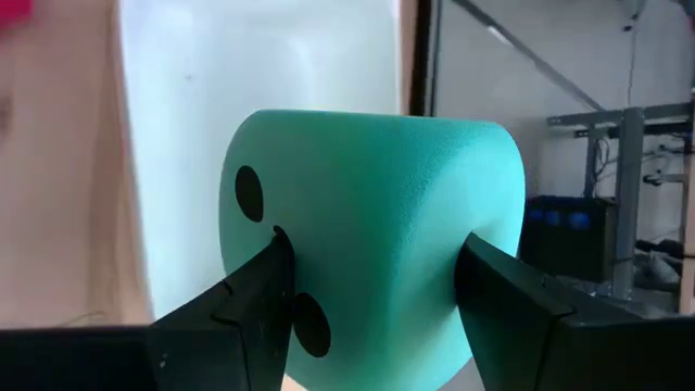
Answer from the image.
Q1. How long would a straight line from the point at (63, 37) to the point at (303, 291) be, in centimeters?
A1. 18.1 centimeters

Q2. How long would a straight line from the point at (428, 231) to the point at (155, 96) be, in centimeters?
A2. 18.1 centimeters

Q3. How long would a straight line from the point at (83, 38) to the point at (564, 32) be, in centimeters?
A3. 343.0 centimeters

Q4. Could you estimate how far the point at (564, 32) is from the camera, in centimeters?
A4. 278.8 centimeters

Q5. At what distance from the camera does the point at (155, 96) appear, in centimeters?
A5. 19.5 centimeters

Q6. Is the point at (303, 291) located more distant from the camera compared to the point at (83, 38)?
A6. no

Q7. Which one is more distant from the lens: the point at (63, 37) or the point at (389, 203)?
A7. the point at (63, 37)

